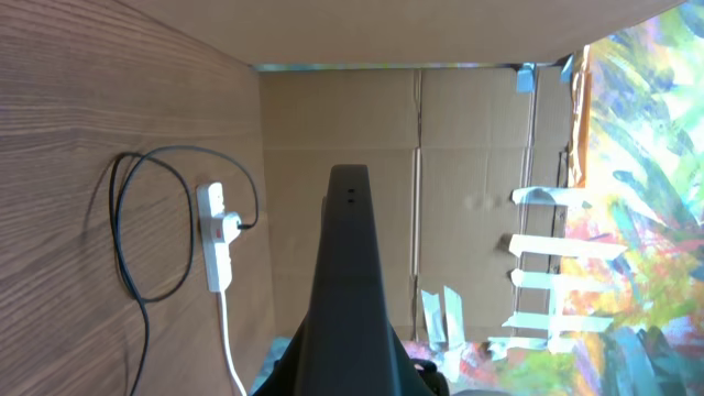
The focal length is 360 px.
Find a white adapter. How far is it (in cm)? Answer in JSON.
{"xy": [221, 223], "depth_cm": 63.2}
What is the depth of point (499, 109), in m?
0.959
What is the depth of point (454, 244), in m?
1.044
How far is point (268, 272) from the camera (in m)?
1.063
